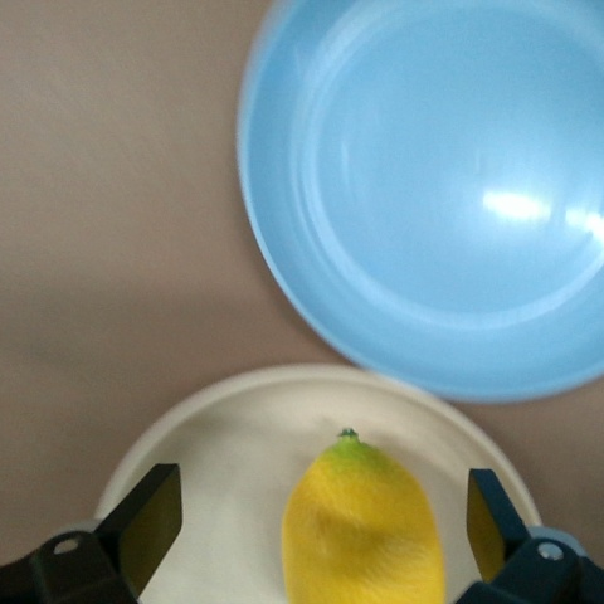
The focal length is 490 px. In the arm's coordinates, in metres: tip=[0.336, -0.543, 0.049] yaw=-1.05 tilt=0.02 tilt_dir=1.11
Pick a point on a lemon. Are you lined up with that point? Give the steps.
Lemon: at (363, 521)
Going straight down, the gripper lands at: (331, 459)
Gap right in the image ≈ 0.012 m
Gap up in the image ≈ -0.017 m
Image right, in the arm's axes = (cos(yaw), sin(yaw)) = (cos(-1.05), sin(-1.05)) = (0.498, -0.867)
Image up, in the arm's axes = (-sin(yaw), cos(yaw)) = (0.867, 0.498)
Move = gap right × image right + gap up × image up = 0.012 × (0.498, -0.867) + (-0.017) × (0.867, 0.498) = (-0.009, -0.019) m
Goal = tip + move = (0.336, -0.543) + (-0.009, -0.019) = (0.327, -0.562) m
Distance to move = √((-0.009)² + (-0.019)²) = 0.021 m
Lined up (within 0.02 m)? 0.021 ≥ 0.02, so no
